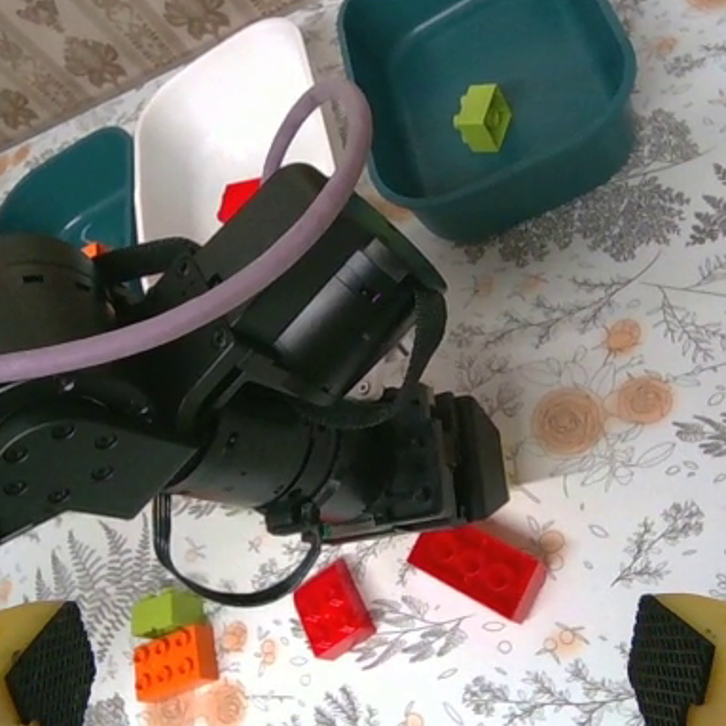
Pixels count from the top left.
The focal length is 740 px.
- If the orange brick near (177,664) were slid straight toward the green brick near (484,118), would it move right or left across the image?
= right
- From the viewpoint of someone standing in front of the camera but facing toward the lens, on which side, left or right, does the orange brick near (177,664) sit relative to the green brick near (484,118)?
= right
